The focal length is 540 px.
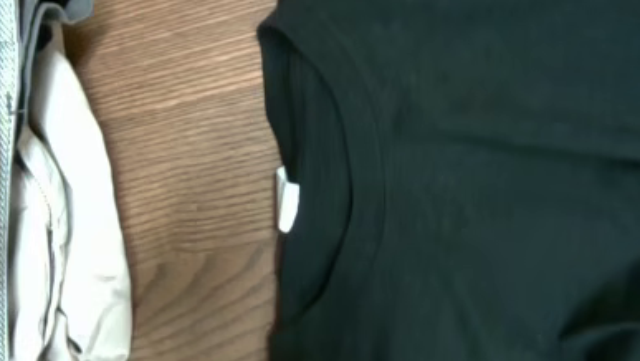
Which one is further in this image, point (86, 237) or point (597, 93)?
point (597, 93)

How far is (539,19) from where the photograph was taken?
315mm

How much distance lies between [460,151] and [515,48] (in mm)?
63

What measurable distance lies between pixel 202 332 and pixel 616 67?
0.270 m

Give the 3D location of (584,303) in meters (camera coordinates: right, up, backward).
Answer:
(0.140, -0.066, -0.302)

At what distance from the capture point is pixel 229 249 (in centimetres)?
30.7

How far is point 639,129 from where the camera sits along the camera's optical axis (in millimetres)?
310

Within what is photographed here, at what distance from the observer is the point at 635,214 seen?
30.7 cm

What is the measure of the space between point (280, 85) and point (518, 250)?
16.0cm

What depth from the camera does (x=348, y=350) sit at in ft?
0.986

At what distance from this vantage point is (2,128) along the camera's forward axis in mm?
221

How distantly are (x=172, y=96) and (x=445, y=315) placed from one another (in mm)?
199

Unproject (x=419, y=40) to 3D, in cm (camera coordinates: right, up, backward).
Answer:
(5.4, 7.8, -31.4)

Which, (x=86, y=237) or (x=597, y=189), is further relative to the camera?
(x=597, y=189)

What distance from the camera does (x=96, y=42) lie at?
1.040ft

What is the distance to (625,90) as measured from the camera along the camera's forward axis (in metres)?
0.312

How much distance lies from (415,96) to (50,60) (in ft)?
0.653

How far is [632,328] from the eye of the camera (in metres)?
0.301

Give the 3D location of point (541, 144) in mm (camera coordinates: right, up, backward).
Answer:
(119, 19, -311)

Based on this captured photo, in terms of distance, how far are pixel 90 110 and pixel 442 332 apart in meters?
0.230

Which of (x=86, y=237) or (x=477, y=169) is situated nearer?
(x=86, y=237)
